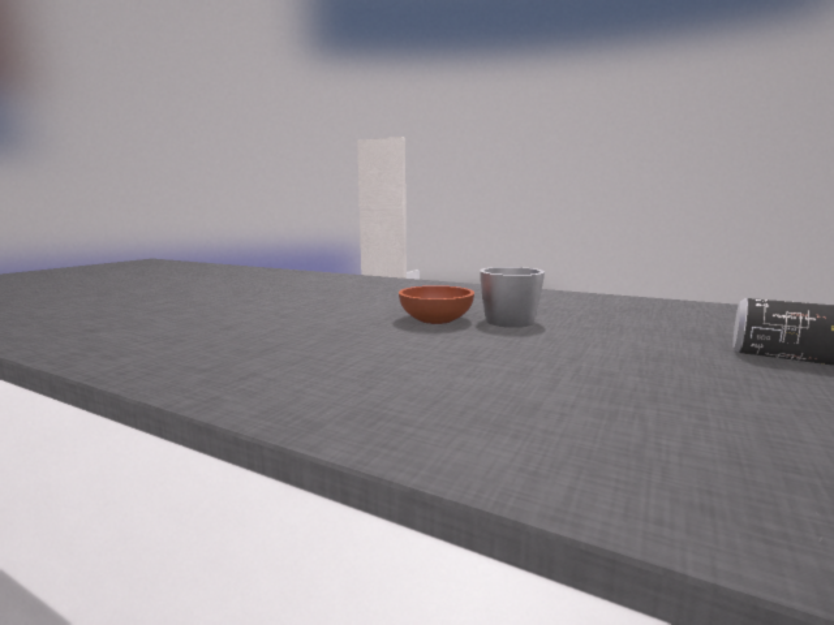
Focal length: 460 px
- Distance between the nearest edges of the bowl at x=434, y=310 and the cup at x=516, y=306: 0.9 cm
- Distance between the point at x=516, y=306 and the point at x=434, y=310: 9.5 cm
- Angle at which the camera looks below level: 13 deg
